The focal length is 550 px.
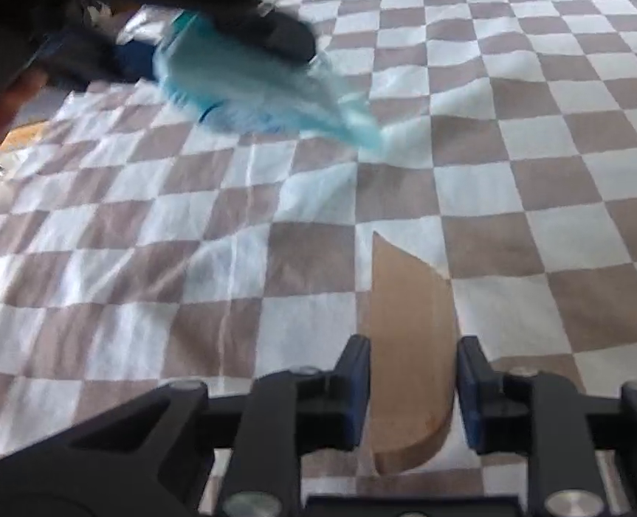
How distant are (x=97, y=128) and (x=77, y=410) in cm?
24.4

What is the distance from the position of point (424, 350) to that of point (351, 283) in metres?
0.093

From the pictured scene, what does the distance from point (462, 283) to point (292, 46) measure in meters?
0.110

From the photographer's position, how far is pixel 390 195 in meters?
0.253

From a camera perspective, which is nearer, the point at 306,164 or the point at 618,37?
the point at 306,164

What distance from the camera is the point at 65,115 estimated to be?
0.408 m

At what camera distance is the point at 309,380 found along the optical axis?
98mm

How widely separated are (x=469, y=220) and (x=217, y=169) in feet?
0.470

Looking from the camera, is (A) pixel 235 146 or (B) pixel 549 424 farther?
(A) pixel 235 146

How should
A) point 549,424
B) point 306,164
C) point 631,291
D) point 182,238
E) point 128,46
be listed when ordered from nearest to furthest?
point 549,424, point 631,291, point 128,46, point 182,238, point 306,164

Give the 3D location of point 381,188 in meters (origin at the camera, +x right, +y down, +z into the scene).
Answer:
(0.030, -0.033, 0.257)

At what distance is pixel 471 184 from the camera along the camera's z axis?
0.811ft

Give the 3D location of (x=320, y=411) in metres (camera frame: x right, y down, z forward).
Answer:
(0.000, 0.027, 0.094)

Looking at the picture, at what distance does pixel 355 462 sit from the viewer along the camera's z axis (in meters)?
0.153

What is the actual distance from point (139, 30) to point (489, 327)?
49.9 cm

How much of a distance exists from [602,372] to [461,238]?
84 millimetres

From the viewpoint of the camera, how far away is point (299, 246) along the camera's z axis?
0.238 m

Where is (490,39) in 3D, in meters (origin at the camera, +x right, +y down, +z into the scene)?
(0.121, -0.158, 0.360)

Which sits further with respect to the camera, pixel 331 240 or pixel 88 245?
pixel 88 245

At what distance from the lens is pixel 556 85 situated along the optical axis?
301mm

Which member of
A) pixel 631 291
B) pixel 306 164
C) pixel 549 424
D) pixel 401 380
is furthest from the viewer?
pixel 306 164

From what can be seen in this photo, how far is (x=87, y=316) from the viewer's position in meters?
0.233

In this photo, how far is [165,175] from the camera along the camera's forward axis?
30.6 centimetres
